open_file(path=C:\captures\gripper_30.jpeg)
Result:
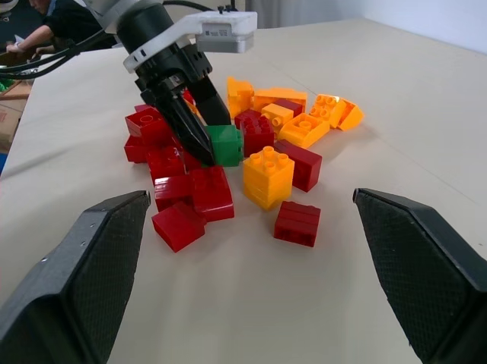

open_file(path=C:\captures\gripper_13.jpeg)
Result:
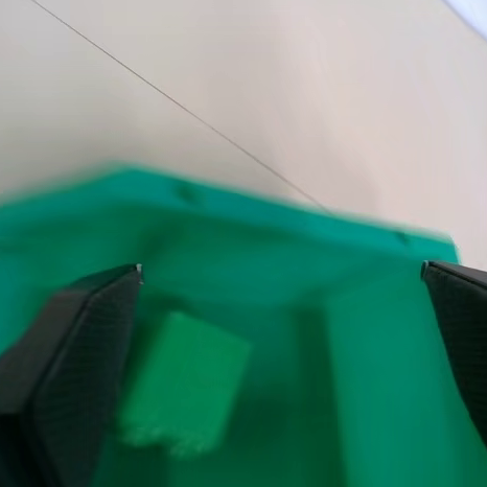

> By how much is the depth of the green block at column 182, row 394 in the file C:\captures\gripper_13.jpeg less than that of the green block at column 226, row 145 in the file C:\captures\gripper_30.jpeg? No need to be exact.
125 millimeters.
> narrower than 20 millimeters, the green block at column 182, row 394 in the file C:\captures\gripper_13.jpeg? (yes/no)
No.
